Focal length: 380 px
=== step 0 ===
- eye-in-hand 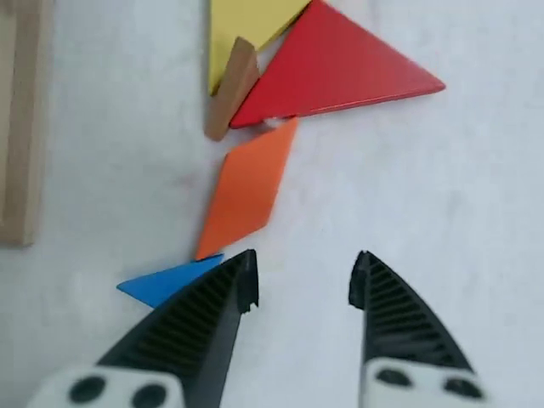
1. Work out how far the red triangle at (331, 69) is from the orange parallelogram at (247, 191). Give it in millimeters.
65 mm
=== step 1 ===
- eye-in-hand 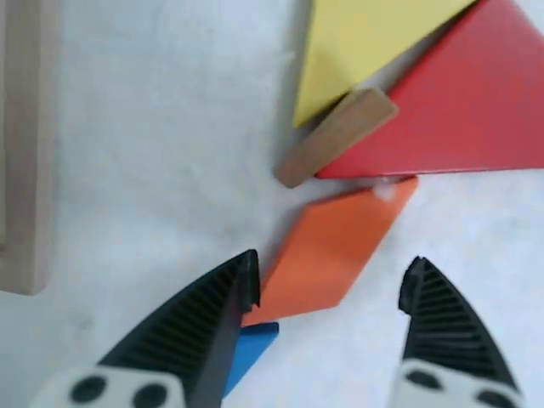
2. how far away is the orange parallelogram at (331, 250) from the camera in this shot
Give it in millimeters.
128 mm
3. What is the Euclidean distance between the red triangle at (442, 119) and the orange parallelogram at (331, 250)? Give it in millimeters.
52 mm
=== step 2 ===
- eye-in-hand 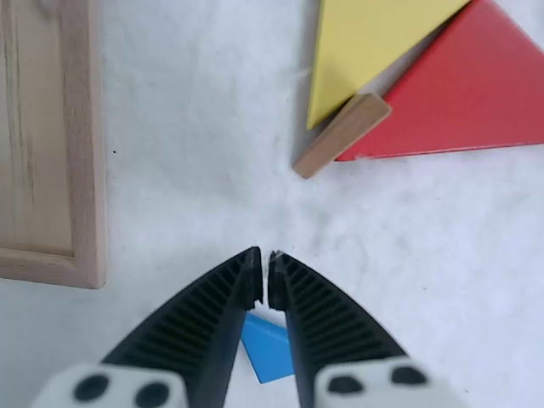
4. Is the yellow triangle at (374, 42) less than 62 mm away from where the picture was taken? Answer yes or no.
no
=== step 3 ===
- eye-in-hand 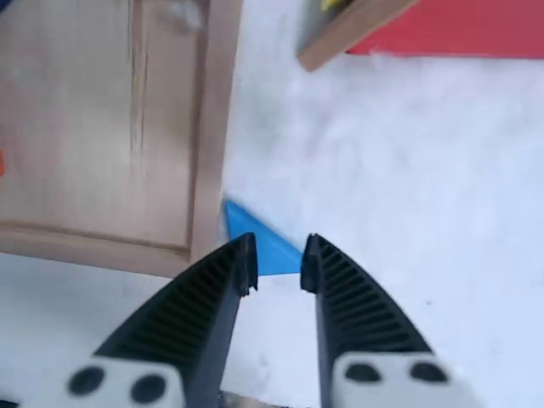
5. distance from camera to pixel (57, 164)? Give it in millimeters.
155 mm
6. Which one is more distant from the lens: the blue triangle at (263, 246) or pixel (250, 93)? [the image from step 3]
the blue triangle at (263, 246)
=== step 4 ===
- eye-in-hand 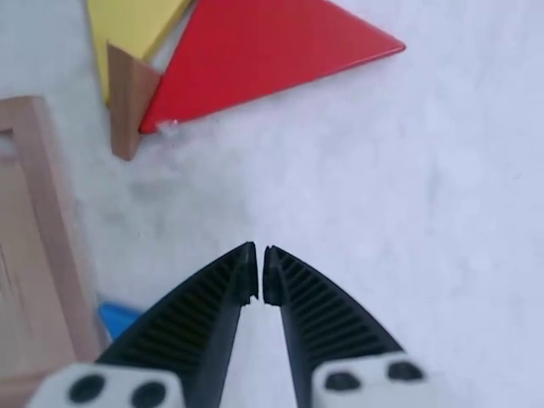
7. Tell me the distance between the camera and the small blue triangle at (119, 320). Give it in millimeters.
153 mm
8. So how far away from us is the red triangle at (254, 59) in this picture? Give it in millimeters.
133 mm
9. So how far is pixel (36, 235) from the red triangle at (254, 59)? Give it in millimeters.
109 mm
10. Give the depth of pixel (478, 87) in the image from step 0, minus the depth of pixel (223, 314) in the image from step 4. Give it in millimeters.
79 mm
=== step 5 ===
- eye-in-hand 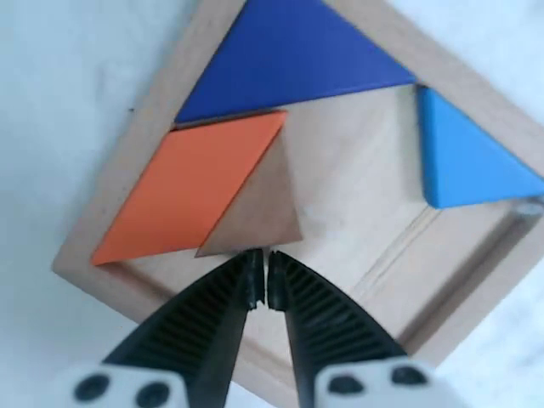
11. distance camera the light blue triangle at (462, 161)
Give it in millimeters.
112 mm
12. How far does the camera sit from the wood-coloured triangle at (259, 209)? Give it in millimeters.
122 mm
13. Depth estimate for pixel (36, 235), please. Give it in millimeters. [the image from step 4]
153 mm
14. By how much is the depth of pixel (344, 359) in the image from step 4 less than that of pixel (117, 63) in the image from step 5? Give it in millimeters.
37 mm
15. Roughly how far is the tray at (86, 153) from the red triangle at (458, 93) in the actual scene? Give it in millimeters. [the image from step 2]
137 mm
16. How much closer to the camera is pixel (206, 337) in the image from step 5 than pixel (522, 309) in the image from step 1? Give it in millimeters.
51 mm
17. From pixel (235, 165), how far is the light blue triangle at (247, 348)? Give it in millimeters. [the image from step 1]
66 mm
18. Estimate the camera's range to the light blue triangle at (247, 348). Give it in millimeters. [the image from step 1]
139 mm
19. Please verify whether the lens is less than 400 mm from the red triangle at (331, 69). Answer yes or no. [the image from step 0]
yes
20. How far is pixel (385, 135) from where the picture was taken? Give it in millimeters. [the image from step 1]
113 mm
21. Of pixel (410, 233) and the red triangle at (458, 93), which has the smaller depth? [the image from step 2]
the red triangle at (458, 93)
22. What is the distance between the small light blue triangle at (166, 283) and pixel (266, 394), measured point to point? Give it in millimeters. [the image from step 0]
71 mm
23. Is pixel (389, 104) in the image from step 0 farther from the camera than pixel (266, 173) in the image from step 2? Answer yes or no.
yes
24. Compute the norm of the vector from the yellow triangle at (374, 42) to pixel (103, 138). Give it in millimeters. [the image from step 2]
104 mm
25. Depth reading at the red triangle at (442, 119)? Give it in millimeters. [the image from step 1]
111 mm
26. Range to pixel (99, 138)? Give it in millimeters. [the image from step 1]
124 mm
